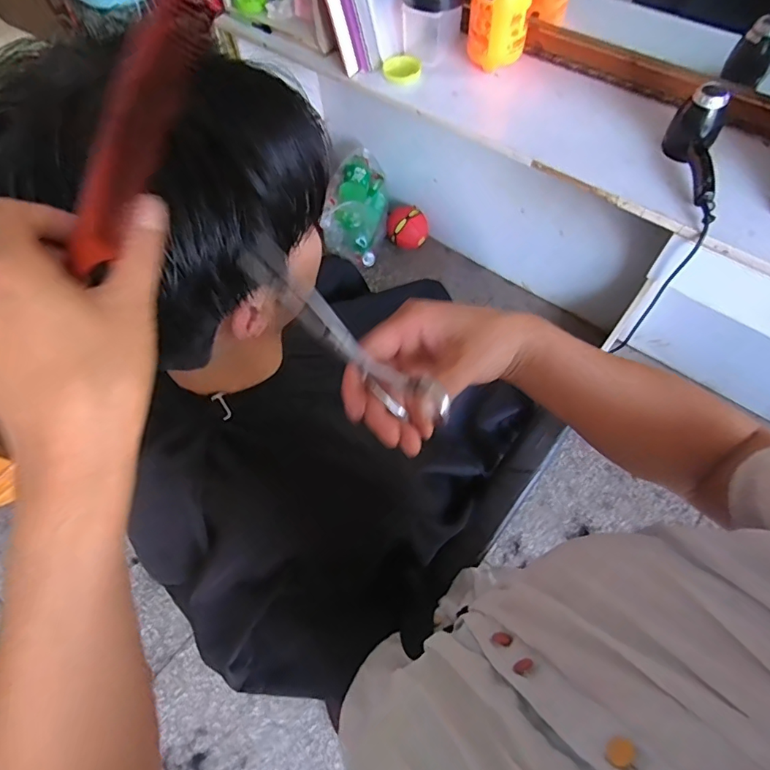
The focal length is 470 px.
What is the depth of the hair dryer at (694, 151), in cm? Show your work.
Edges: (724, 85), (705, 227)
True size ~ 27.4 cm
Size in the image = sqrt((724 - 705)**2 + (227 - 85)**2) = 143 px
Distance = focal length * true size / size in the image = 470 * 27.4 / 143 = 90.1 cm
